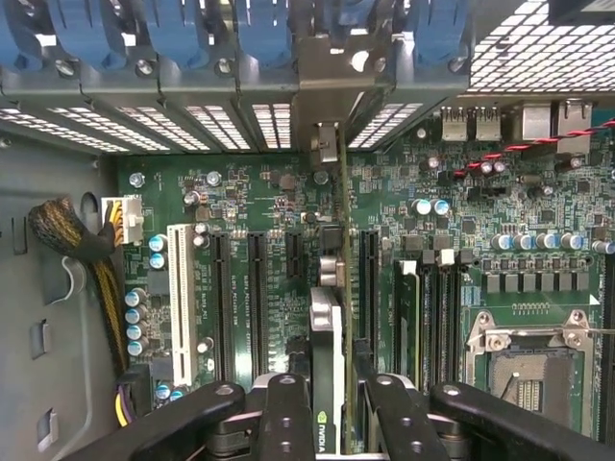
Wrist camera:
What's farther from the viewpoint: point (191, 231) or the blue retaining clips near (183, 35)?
Point (191, 231).
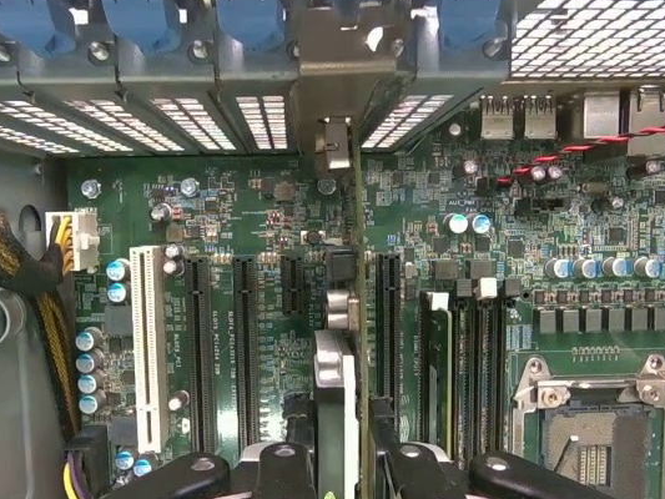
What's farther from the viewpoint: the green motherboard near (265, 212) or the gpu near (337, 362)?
The green motherboard.
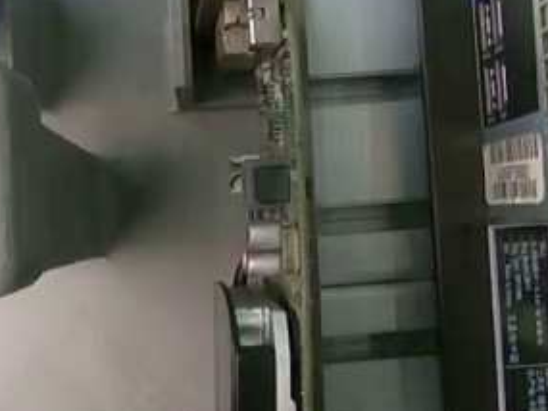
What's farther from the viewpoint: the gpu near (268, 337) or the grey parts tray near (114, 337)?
The grey parts tray.
